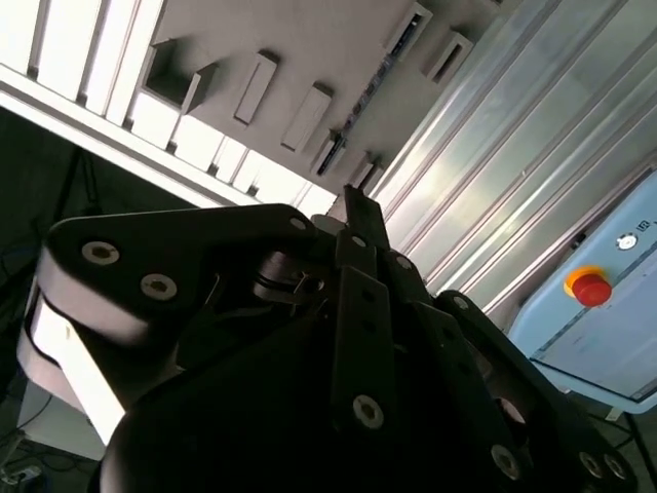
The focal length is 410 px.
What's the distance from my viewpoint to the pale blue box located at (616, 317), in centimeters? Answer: 39.9 cm.
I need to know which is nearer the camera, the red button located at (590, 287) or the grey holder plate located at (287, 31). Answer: The grey holder plate.
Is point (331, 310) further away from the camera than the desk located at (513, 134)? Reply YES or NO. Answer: NO.
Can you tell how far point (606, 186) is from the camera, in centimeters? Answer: 36.0 cm.
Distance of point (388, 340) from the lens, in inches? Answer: 3.3 in.
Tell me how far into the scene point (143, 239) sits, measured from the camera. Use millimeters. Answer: 84 mm.
